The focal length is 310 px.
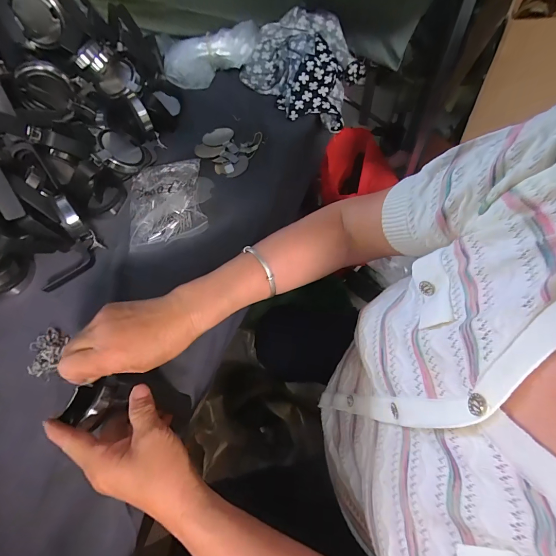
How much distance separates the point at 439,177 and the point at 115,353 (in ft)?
1.01

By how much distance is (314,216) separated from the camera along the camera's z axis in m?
0.36

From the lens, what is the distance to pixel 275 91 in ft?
1.92

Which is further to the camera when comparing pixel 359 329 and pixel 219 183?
pixel 219 183

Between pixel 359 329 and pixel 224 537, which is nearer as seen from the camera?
pixel 224 537

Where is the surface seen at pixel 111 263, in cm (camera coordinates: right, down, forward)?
(-23.2, -2.0, 43.5)

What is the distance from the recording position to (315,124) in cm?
57.4

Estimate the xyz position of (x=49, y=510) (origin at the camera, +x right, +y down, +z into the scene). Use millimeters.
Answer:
(-215, 218, 293)

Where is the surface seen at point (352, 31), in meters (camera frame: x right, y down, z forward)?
(0.142, -0.467, 0.591)

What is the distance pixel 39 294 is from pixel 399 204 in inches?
18.26

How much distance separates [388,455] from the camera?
0.840 feet

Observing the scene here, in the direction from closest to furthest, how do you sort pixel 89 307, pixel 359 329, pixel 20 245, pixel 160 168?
1. pixel 359 329
2. pixel 20 245
3. pixel 89 307
4. pixel 160 168

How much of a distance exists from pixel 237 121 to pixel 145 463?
539 mm

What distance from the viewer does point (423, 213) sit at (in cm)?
26.8

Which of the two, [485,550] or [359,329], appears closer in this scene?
[485,550]

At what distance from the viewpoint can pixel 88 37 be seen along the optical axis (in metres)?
0.47

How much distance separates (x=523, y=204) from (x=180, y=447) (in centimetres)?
31.4

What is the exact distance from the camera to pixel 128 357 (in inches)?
10.49

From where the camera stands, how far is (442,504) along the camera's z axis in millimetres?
194

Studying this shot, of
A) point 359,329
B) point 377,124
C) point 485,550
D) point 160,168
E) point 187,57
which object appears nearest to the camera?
point 485,550

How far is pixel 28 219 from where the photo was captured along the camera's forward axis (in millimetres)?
403

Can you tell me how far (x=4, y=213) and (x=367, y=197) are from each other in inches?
16.74

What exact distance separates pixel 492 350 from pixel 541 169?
113 mm
